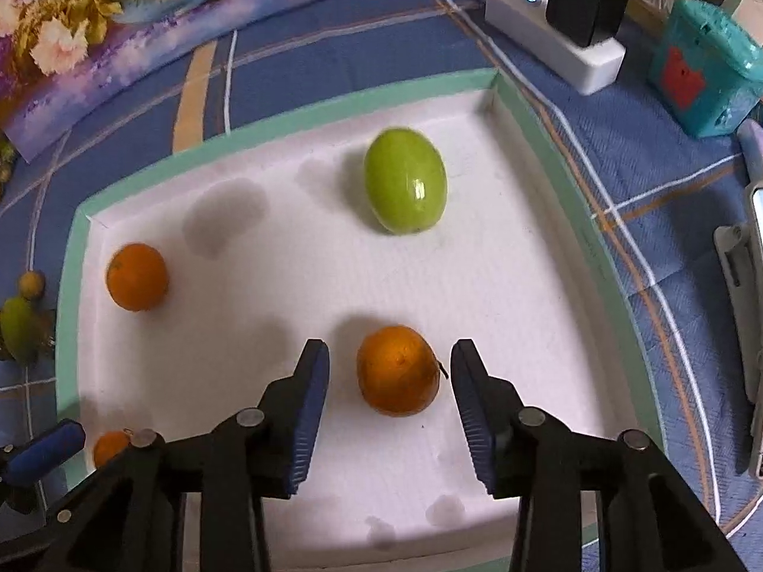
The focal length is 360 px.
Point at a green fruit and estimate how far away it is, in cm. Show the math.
Position in the image: (406, 181)
Edge pixels: (394, 128), (416, 231)
Span in the image = √((416 - 394)² + (231 - 128)²) = 105 px
Actual span ≈ 4.7 cm
Distance = focal length · actual span / span in the image = 360 · 4.7 / 105 = 16.1 cm
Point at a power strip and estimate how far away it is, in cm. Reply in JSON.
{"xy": [514, 8], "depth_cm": 21.2}
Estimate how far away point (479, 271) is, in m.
0.164
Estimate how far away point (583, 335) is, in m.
0.146
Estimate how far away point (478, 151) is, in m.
0.190
